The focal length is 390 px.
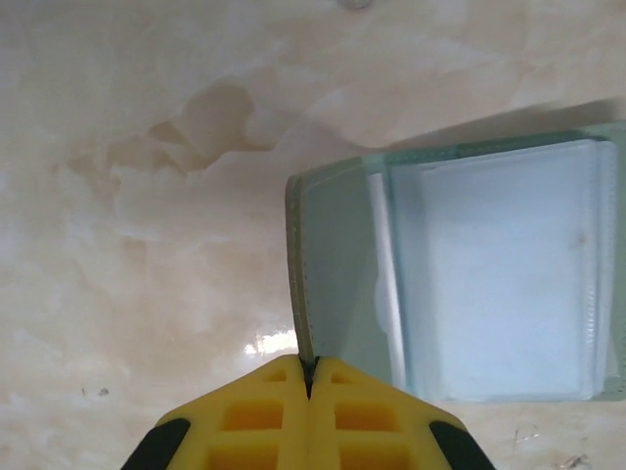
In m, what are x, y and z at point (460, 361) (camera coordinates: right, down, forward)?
(0.058, 0.046, 0.144)

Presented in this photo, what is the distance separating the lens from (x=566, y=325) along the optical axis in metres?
0.14

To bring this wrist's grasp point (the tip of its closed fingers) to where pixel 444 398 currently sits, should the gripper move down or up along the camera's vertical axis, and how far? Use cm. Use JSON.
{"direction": "down", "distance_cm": 2.9}

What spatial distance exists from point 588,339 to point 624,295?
0.02 metres

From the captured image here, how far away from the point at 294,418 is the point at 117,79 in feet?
0.44

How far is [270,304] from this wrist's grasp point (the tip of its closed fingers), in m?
0.07

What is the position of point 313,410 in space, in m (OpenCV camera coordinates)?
(0.001, 0.030, 0.066)

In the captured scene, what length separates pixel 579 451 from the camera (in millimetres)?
168

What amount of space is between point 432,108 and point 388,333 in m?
0.08

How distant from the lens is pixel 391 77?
13.4 centimetres

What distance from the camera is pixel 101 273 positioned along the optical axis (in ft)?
0.52

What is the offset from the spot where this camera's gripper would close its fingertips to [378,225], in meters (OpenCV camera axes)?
(0.025, -0.039, 0.044)

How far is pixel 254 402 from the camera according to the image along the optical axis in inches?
2.77

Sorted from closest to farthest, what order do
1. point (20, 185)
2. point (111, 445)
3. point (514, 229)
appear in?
point (514, 229) → point (20, 185) → point (111, 445)

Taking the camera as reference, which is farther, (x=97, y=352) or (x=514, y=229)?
(x=97, y=352)

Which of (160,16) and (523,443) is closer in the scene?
(160,16)

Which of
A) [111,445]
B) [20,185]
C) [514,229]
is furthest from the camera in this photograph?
[111,445]

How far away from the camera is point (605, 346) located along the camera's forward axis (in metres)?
0.14

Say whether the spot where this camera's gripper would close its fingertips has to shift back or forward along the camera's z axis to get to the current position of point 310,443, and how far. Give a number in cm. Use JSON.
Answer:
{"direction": "back", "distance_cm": 3.5}

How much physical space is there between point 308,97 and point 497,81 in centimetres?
6.6

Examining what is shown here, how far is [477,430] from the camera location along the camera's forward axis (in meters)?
0.17

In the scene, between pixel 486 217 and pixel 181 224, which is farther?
pixel 181 224

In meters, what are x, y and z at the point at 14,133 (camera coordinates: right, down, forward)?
(-0.113, -0.040, 0.147)

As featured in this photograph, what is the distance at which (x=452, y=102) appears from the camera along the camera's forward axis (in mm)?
135

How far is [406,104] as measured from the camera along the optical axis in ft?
0.45

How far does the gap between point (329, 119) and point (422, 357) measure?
0.314 feet

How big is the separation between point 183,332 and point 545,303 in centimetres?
14.1
